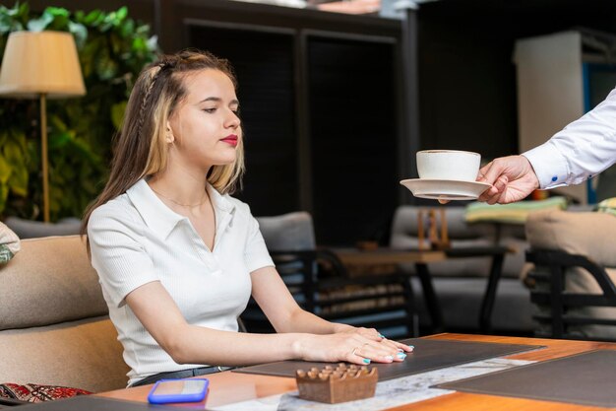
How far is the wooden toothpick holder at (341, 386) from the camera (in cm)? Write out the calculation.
Edge pixels: (297, 388), (378, 377)
Real size parallel to the image plane: about 12.0 cm
Size in pixels = sqrt((378 - 297)^2 + (388 - 377)^2) = 82 px
Focal length: about 1020 px
Distance from the camera = focal length * real size / size in pixels = 1020 * 12.0 / 82 = 149.3 cm
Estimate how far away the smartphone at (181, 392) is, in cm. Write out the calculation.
Edge pixels: (148, 394), (208, 390)
Real size parallel to the image plane: about 9.0 cm
Size in pixels = sqrt((208 - 148)^2 + (394 - 390)^2) = 60 px
Distance from the camera = focal length * real size / size in pixels = 1020 * 9.0 / 60 = 153.0 cm
